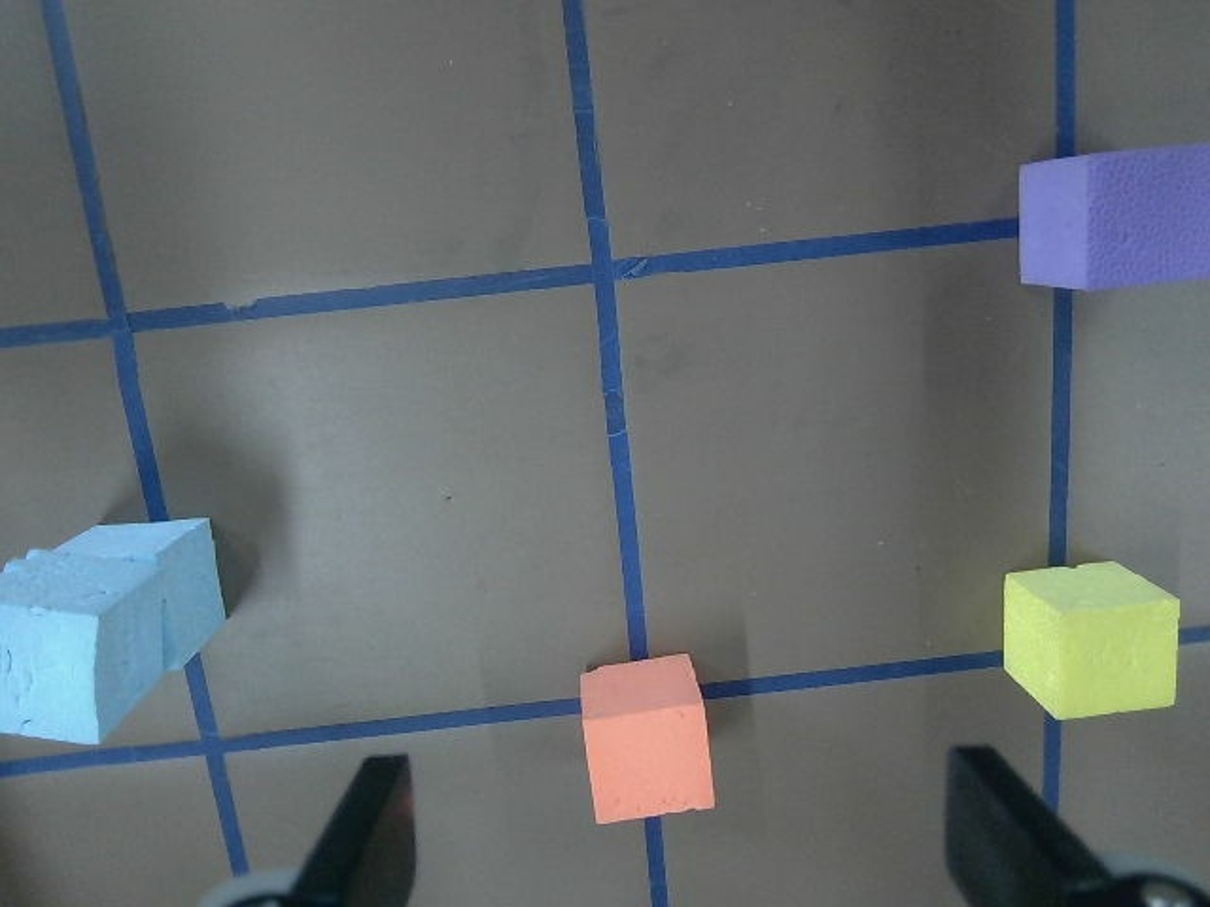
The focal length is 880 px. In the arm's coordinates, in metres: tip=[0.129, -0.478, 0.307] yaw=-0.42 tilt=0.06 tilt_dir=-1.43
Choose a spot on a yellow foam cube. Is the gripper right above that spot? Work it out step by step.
Yellow foam cube: pixel (1089, 628)
Where the gripper would land: (612, 466)
Error right in the picture ≈ 0.231 m
Error up in the picture ≈ -0.078 m
Picture right, in the arm's axes = (cos(yaw), sin(yaw)) = (cos(-0.42), sin(-0.42)) = (0.913, -0.408)
Picture up, in the arm's axes = (-sin(yaw), cos(yaw)) = (0.408, 0.913)
Move = error right × picture right + error up × picture up = 0.231 × (0.913, -0.408) + (-0.078) × (0.408, 0.913) = (0.179, -0.165) m
Target = tip + move = (0.129, -0.478) + (0.179, -0.165) = (0.308, -0.643) m
Distance to move = √(0.179² + (-0.165)²) = 0.243 m
Lined up (within 0.02 m)? 0.243 ≥ 0.02, so no
